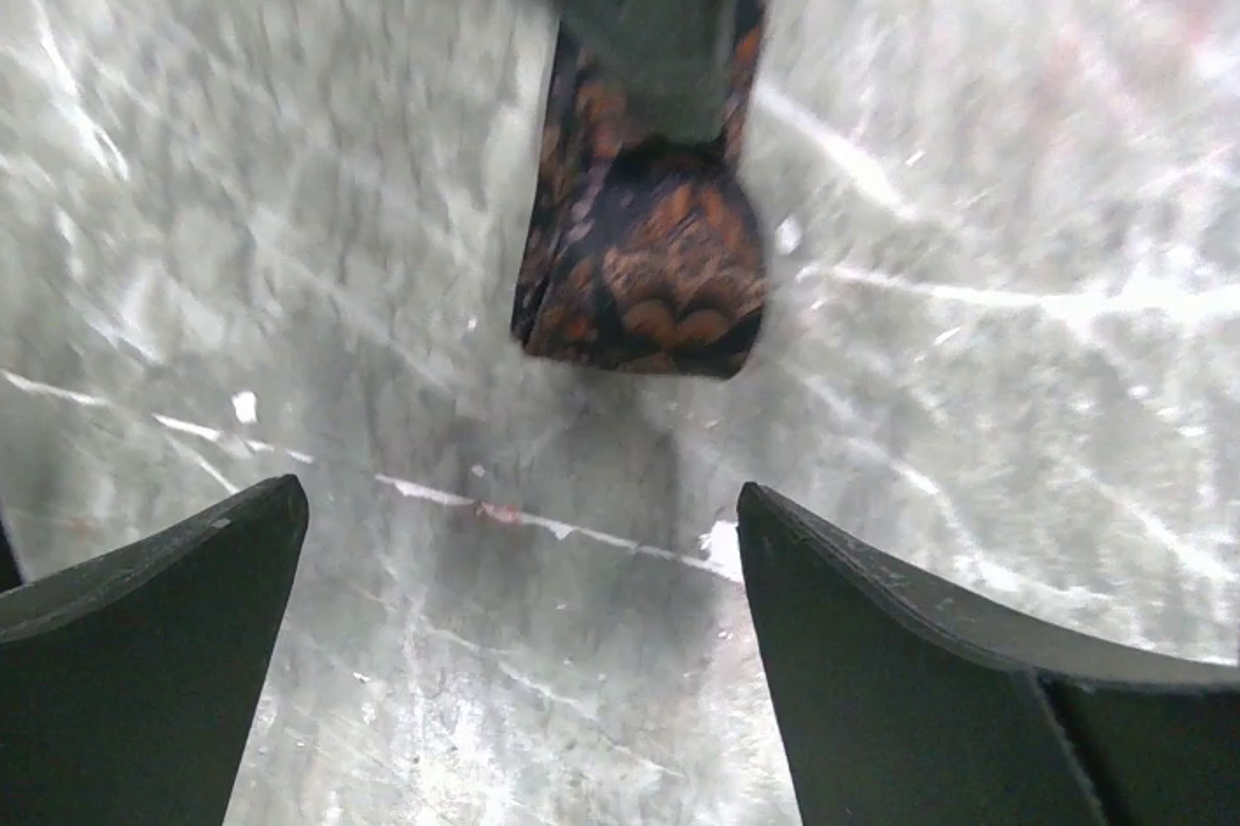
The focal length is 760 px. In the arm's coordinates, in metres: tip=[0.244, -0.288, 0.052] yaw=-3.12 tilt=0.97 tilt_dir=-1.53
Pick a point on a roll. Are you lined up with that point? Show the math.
Roll: pixel (647, 256)
Where the gripper would land if it went straight down: (529, 494)
Offset right in the picture ~ 0.025 m
Offset up in the picture ~ 0.046 m
Picture right, in the arm's axes = (cos(yaw), sin(yaw)) = (cos(-3.12), sin(-3.12)) = (-1.000, -0.022)
Picture up, in the arm's axes = (-sin(yaw), cos(yaw)) = (0.022, -1.000)
Move = offset right * picture right + offset up * picture up = 0.025 * (-1.000, -0.022) + 0.046 * (0.022, -1.000) = (-0.024, -0.047) m
New position = tip + move = (0.244, -0.288) + (-0.024, -0.047) = (0.220, -0.335) m
Distance to move = sqrt((-0.024)**2 + (-0.047)**2) = 0.053 m
Lined up (within 0.02 m)? 0.053 >= 0.02, so no
